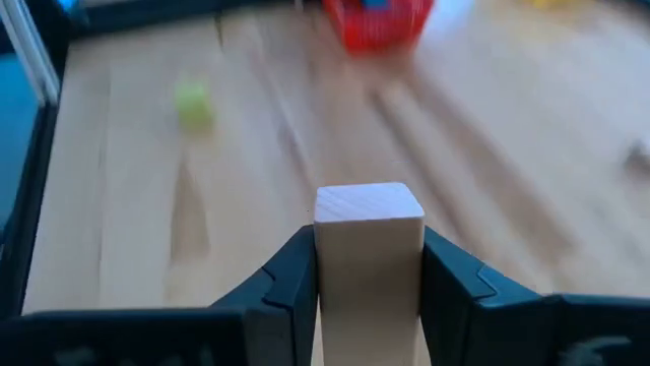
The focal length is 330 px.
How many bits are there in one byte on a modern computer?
Eight bits
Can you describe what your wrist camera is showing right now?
A pale rectangular block is held upright between two black gripper fingers in the foreground. Behind it is a light wooden surface, out of focus, with a small yellow-green object on the left and a red container near the top. A dark frame edge runs along the left side.
What distance is the tan block @ (x=368, y=244) from the camera at? A rough figure will do.
85mm
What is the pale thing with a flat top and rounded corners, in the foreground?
It is a light-coloured rectangular block, which looks like wood.
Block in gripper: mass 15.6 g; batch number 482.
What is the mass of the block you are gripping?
15.6 g
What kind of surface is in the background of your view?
A light wooden surface
Judging from the image, how far is the spot at (x=231, y=154) from the tan block @ (x=368, y=244)? A rough figure will do.
253mm
From where this photo was taken, how far away is the spot at (x=609, y=139)? A rough figure will do.
311mm
